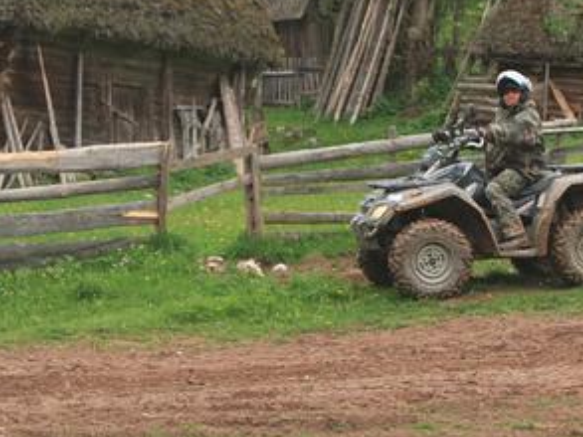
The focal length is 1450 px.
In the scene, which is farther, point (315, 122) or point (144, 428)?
point (315, 122)

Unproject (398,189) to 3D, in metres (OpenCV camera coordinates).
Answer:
(0.92, -0.25, 12.34)

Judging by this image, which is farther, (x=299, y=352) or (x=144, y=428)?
(x=299, y=352)

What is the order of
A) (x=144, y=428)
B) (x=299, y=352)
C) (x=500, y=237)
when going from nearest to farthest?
(x=144, y=428), (x=299, y=352), (x=500, y=237)

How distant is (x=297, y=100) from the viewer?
136ft

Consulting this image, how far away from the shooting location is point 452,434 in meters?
7.83

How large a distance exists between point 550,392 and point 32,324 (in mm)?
4541

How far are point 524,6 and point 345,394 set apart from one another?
21972 mm

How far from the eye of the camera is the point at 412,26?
3395cm

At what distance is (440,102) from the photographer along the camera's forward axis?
1302 inches

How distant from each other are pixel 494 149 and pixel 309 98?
91.7ft

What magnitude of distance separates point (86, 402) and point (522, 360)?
9.58 feet

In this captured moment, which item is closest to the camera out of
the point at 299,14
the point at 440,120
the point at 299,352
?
the point at 299,352

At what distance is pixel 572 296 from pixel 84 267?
433 centimetres

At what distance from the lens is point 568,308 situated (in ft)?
38.0

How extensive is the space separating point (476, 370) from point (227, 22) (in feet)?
53.2

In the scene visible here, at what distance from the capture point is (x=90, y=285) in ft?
41.1

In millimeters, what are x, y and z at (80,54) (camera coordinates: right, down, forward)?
(-3440, -2680, 23557)

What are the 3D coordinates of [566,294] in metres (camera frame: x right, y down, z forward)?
(2.29, 0.63, 12.08)

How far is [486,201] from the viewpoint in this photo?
12.3 metres

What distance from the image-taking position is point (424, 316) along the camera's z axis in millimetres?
11482

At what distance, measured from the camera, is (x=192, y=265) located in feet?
43.5

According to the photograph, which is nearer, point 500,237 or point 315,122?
point 500,237
